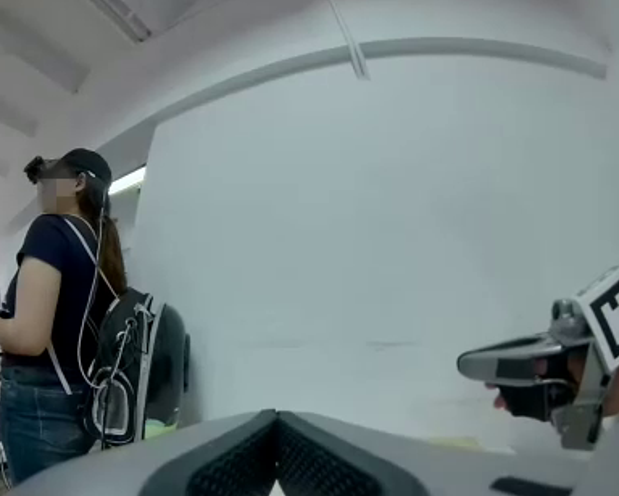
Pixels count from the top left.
Question: How far into the scene is pixel (258, 335), counting from the camera? I need it in m. No need to be exact. Leave out the unit.
Answer: 0.68

Question: Check whether pixel (419, 116) lies at a greater depth than pixel (141, 195). Yes or no?
Answer: No.

Question: Tell me which of pixel (389, 194) and pixel (178, 110) is more distant from the lens.
Answer: pixel (178, 110)

